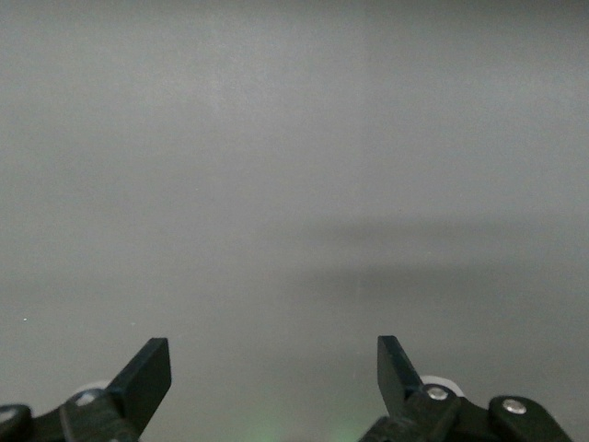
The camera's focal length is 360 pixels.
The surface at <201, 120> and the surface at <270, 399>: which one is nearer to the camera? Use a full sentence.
Of the surface at <201, 120> and the surface at <270, 399>, the lower depth value goes to the surface at <201, 120>.

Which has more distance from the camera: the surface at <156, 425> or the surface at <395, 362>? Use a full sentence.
Between the surface at <395, 362> and the surface at <156, 425>, the object deeper in the scene is the surface at <156, 425>.

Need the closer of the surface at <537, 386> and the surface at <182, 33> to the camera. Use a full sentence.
In this photo, of the surface at <537, 386> and the surface at <182, 33>, the one closer to the camera is the surface at <182, 33>.

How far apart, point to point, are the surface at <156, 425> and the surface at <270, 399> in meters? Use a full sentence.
Measured in 3D, the distance from the surface at <156, 425> to the surface at <270, 399> is 0.217m.

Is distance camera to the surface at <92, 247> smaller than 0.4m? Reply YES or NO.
NO

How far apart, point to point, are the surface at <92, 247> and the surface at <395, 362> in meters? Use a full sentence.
A straight line from the surface at <92, 247> to the surface at <395, 362> would be 0.573m long.

